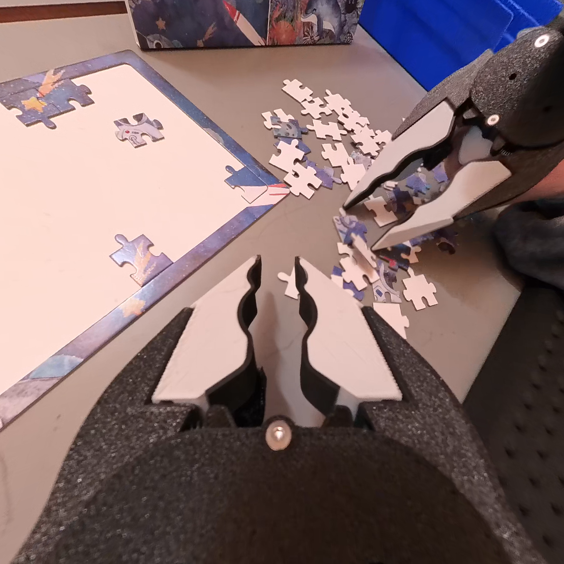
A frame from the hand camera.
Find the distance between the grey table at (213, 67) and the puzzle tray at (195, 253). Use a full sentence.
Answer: The grey table at (213, 67) and the puzzle tray at (195, 253) sit about 0.228m from each other.
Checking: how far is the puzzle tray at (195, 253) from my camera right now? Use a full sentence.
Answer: The puzzle tray at (195, 253) is at a depth of 0.180m.
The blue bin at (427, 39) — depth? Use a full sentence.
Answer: As far as I can tell, the blue bin at (427, 39) is 0.332m from the camera.
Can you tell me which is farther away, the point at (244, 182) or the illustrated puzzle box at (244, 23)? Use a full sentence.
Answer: Depth comparison of the point at (244, 182) and the illustrated puzzle box at (244, 23): the farther is the illustrated puzzle box at (244, 23).
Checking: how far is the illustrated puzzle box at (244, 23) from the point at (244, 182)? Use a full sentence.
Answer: The estimated distance from the point at (244, 182) to the illustrated puzzle box at (244, 23) is 0.207m.
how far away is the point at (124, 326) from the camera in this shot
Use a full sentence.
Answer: Relative to the camera, the point at (124, 326) sits at a depth of 0.151m.
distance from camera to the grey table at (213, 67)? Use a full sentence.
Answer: The grey table at (213, 67) sits 0.259m from the camera.
